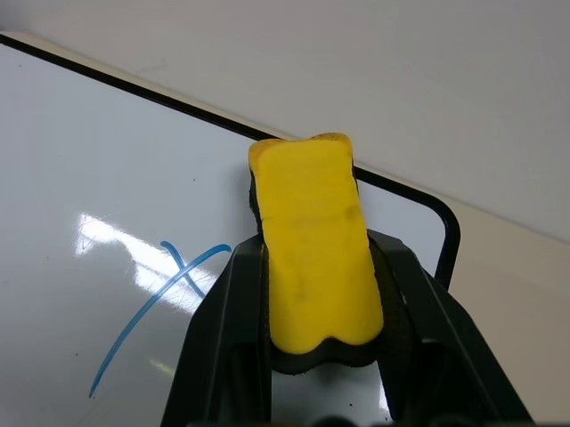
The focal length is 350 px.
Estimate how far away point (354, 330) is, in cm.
8.0
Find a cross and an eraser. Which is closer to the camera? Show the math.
Cross: at (184, 270), depth ≈ 12.1 cm
Eraser: at (316, 258), depth ≈ 8.7 cm
Comparison: 8.7 < 12.1
Closer to the camera: eraser
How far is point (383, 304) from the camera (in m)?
0.081
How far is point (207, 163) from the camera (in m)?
0.137
